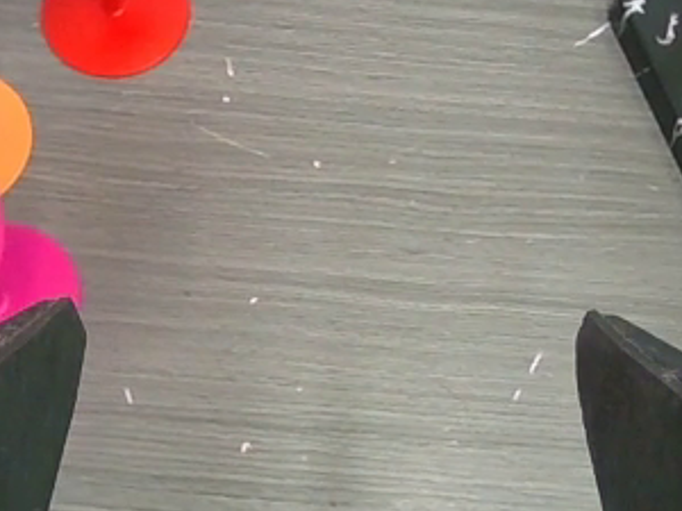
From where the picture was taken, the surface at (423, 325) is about 411 millimeters away.
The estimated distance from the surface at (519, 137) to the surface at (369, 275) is 103 millimeters.
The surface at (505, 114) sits 441 millimeters from the camera.
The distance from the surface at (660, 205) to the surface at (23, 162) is 307 millimeters.
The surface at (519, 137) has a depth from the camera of 437 millimeters.
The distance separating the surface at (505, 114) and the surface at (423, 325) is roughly 115 millimeters.
